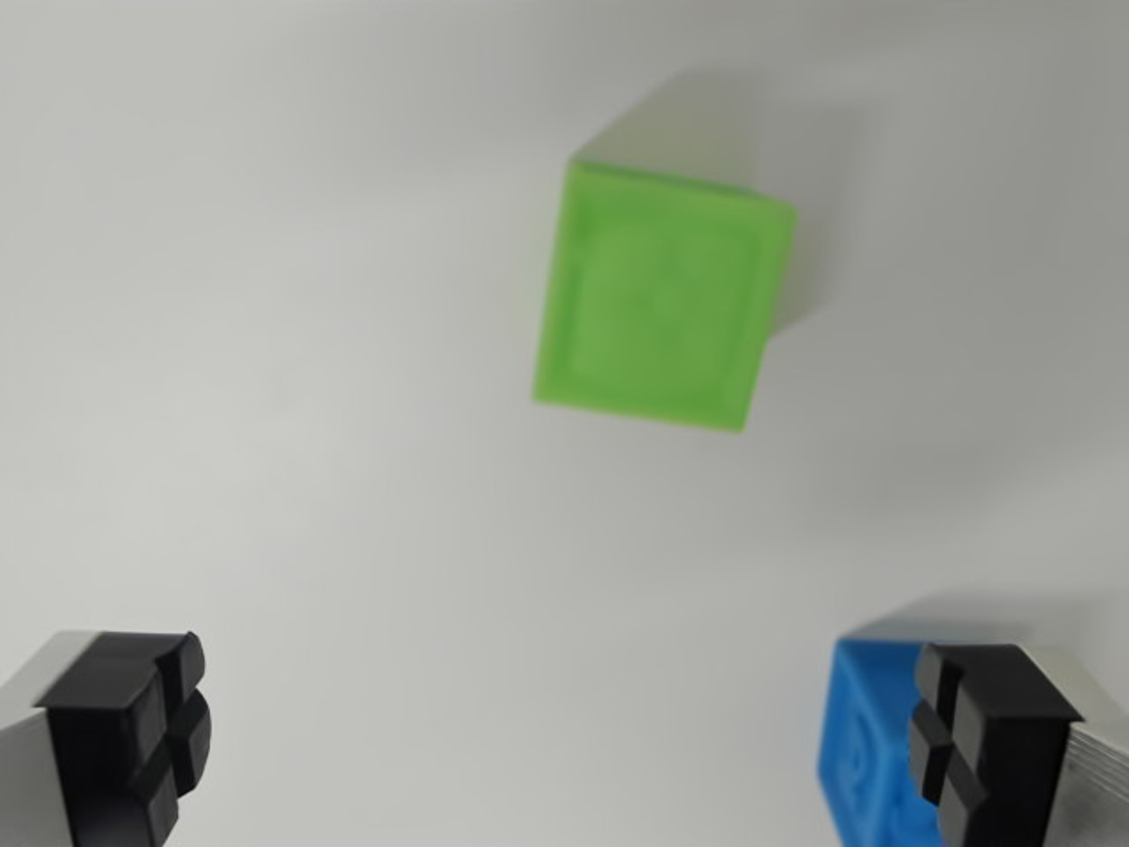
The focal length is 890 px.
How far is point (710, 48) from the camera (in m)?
0.241
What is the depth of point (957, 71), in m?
0.242
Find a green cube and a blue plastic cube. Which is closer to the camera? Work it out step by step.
Green cube: pixel (667, 265), depth ≈ 20.7 cm
Blue plastic cube: pixel (875, 803), depth ≈ 25.5 cm
Compare the depths: 20.7 < 25.5
Closer to the camera: green cube
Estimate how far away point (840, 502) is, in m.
0.281
